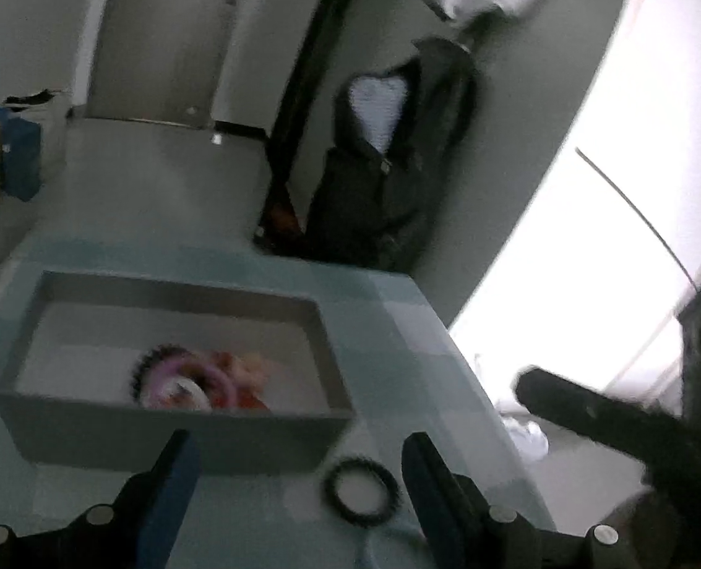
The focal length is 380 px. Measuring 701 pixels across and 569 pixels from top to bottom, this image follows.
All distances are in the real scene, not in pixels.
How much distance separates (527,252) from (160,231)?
1.054m

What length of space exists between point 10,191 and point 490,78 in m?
1.301

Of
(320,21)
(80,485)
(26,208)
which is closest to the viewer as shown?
(80,485)

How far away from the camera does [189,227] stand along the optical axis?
3.890ft

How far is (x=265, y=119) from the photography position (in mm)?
2292

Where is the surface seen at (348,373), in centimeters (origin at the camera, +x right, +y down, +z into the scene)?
(-0.1, 7.0, 29.6)

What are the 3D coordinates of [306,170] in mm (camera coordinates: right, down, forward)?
(-141, -395, 1267)

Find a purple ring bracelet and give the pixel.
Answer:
(188, 370)

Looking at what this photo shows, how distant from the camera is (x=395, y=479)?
22.3 cm

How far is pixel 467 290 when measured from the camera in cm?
54.4

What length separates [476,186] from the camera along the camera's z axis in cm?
55.4

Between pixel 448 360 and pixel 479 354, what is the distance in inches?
11.55

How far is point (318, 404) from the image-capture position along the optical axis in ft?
0.733

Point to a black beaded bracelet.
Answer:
(362, 489)

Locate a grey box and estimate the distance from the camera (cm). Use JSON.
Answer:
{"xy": [250, 443], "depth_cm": 17.1}

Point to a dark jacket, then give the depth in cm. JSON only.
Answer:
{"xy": [398, 158], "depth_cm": 55.5}

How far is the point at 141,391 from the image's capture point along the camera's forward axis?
0.604 ft

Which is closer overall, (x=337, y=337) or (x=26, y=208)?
(x=337, y=337)

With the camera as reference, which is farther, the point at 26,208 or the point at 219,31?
the point at 219,31

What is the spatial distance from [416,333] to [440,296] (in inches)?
8.99

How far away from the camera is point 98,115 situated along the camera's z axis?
73.90 inches
